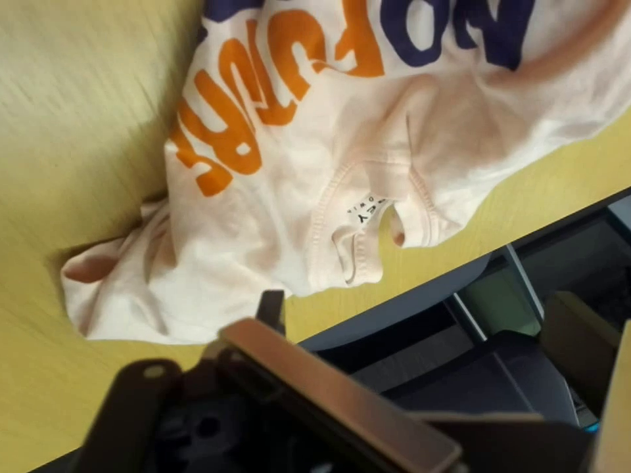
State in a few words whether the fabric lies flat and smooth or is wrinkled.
It is wrinkled.
please estimate depth for the point at 100,378
Use a full sentence.
The distance from the camera to the point at 100,378 is 13.1 inches.
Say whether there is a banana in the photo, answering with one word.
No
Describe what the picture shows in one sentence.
A pale pink shirt with orange and dark purple lettering lies crumpled on a light wooden surface, with part of a dark gripper in the foreground.
I need to know: is the shirt near 271,224 nearer the camera than the point at 391,251 is?
Yep
